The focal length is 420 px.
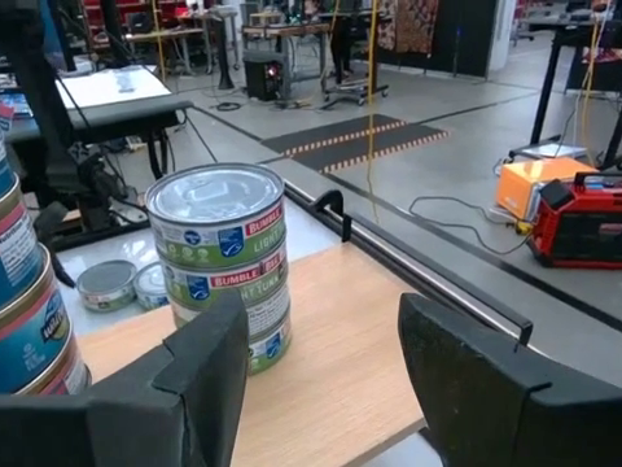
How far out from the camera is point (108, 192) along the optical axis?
73.8cm

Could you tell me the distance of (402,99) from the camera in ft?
17.09

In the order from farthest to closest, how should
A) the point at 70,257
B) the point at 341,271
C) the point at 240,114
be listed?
1. the point at 240,114
2. the point at 70,257
3. the point at 341,271

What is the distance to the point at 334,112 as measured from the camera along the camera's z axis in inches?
191.81

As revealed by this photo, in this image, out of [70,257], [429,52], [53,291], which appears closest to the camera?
[53,291]

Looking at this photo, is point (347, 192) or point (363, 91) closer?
point (347, 192)

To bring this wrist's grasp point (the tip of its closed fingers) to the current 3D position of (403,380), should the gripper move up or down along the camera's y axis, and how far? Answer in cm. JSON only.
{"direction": "down", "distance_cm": 7.9}

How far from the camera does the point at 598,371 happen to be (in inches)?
61.10

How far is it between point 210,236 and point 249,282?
0.04 meters

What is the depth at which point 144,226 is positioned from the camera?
31.50 inches

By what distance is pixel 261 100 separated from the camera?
5548 millimetres

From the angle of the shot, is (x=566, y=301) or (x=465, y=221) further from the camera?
(x=465, y=221)

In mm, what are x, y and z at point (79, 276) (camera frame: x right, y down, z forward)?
(-355, 66, 617)

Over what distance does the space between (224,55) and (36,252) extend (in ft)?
20.47

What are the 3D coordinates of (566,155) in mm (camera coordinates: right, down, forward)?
(1719, -529, 2904)

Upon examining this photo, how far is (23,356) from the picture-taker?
0.571 feet

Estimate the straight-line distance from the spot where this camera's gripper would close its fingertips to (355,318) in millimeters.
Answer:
235

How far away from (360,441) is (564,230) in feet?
6.87

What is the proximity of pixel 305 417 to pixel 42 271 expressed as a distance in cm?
17.1

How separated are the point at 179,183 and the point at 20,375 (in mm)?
141

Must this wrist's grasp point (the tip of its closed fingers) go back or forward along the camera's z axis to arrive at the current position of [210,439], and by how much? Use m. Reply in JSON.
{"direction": "back", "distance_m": 0.031}

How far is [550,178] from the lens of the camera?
7.925 ft

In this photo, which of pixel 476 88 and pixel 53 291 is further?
pixel 476 88

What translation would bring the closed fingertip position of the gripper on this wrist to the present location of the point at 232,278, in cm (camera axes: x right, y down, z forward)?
(-5.0, 0.7, 13.4)

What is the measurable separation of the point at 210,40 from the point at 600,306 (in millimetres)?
5736

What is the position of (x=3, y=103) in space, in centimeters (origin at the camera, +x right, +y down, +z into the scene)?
(-79.6, -33.7, 102.4)

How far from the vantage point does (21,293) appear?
16.9cm
